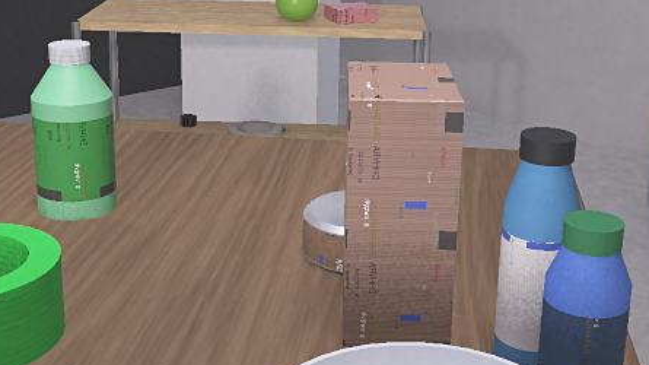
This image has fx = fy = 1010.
How far would I have to move to get from point <425, 332> to the bottle at <533, 238> in a straight line in cm? Digits only.
Answer: 9.3
What's the range from the camera to point <330, 171> in cm? Digits only.
Answer: 89.0
Identify the one closer to the camera: the bottle at <533, 238> or point <105, 94>.
Answer: bottle at <533, 238>
Report the depth value at point <425, 332>. (Unit: cm) Digits only.
Answer: 59.1
what is distance of point <531, 186> to the camera
(Unit: cm) Digits only.
Answer: 53.8
